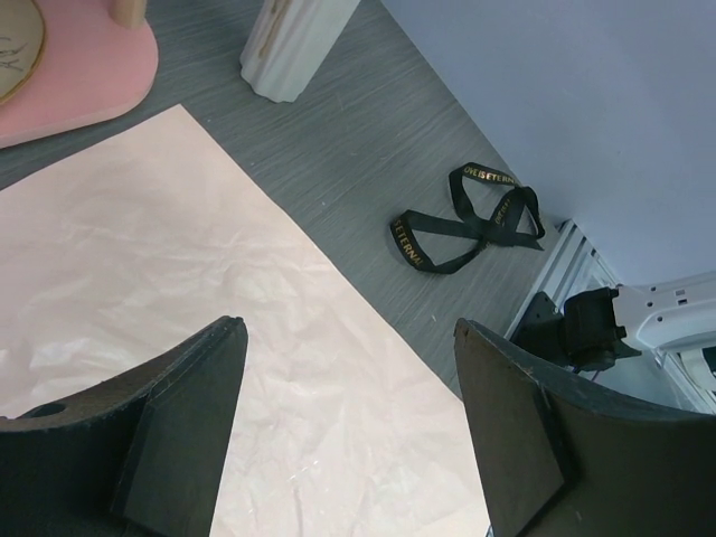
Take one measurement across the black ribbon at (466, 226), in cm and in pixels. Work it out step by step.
Actual span: about 13.4 cm
Edge pixels: (452, 171), (475, 257)
Apparent span = sqrt((475 - 452)^2 + (257 - 171)^2) = 89 px
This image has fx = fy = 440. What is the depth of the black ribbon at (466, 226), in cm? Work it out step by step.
Depth = focal length * actual span / apparent span = 440 * 13.4 / 89 = 66.2 cm
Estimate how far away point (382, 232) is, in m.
0.548
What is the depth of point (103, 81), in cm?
39.4
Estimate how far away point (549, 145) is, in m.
0.736
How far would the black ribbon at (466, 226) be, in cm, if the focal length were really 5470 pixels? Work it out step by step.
Depth = focal length * actual span / apparent span = 5470 * 13.4 / 89 = 823.6 cm
